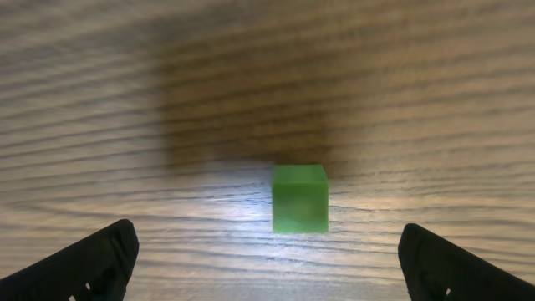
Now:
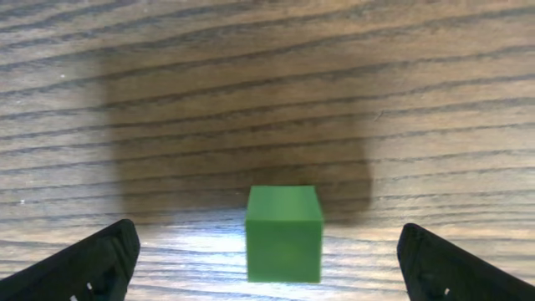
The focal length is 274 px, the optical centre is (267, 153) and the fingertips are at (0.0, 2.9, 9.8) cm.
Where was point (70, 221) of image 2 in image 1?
[135, 196]
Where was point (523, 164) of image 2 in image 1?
[485, 144]
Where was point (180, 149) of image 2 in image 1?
[219, 137]
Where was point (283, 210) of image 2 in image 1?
[299, 176]
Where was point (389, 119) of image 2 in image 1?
[378, 111]
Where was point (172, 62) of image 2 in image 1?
[214, 72]
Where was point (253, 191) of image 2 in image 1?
[276, 167]
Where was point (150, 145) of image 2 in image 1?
[197, 135]
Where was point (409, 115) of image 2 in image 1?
[393, 108]
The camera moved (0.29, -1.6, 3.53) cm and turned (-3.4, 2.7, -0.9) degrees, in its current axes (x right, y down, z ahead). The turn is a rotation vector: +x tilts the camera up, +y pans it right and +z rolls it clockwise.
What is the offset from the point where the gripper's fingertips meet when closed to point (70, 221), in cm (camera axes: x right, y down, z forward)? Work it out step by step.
Match in image 1: (135, 196)
Lens distortion: small
With the camera's turn undone = (135, 196) rotated by (3.4, -2.7, 0.9) degrees = (119, 178)
Shift in x = 119 - 70 = 49 px
Pixels from centre = 119 - 267 = -148 px
Depth = (focal length * move right - pixels from centre * move ahead) / shift = (274 * 0.29 - (-148) * 3.53) / 49 = (79.46 - (-522.44)) / 49 = 601.9 / 49 = 12.3 cm
Right of the camera: about -9.0 cm
Down from the camera: about 3.1 cm
Offset = (right, down, depth) - fingertips = (-9.0, 3.1, 12.3) - (0.0, 2.9, 9.8) = (-9.0, 0.2, 2.5) cm
Would closing now pinch that exact spot? no
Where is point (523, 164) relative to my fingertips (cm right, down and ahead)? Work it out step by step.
Match in image 1: (485, 144)
Lens distortion: small
With the camera's turn undone = (485, 144) rotated by (3.4, -2.7, 0.9) degrees = (466, 131)
Shift in x = 466 - 523 = -57 px
Pixels from centre = 466 - 267 = 199 px
Depth = (focal length * move right - pixels from centre * move ahead) / shift = (274 * 0.29 - 199 * 3.53) / (-57) = (79.46 - 702.47) / (-57) = -623.01 / (-57) = 10.9 cm
Right of the camera = (x - centre x) * depth / focal length = (523 - 267) * 10.9 / 274 = 10.2 cm
Down from the camera = (y - centre y) * depth / focal length = (164 - 153) * 10.9 / 274 = 0.4 cm
Offset = (right, down, depth) - fingertips = (10.2, 0.4, 10.9) - (0.0, 2.9, 9.8) = (10.2, -2.5, 1.1) cm
Would closing now pinch that exact spot? no
